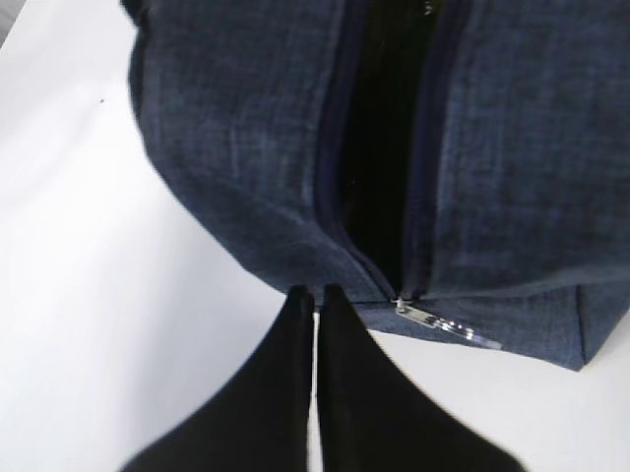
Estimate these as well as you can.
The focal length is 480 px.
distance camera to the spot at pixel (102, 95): 45.7 centimetres
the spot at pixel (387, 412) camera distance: 6.9 centimetres
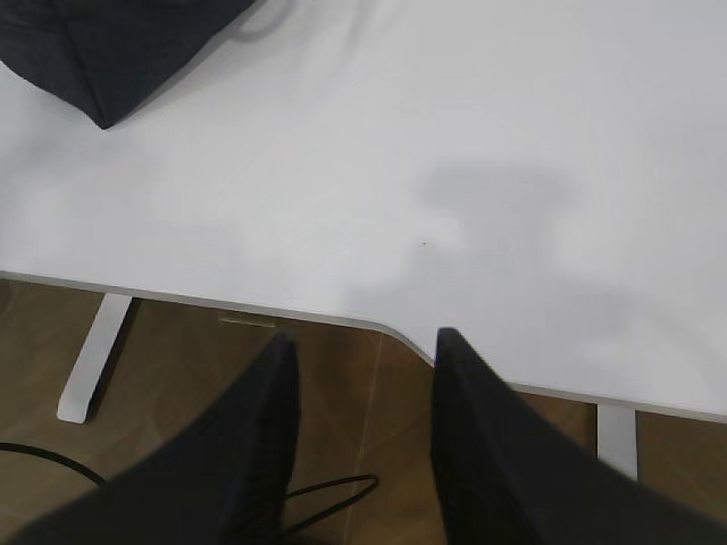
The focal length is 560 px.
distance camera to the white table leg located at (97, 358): 117.3 centimetres
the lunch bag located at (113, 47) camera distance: 40.0 centimetres
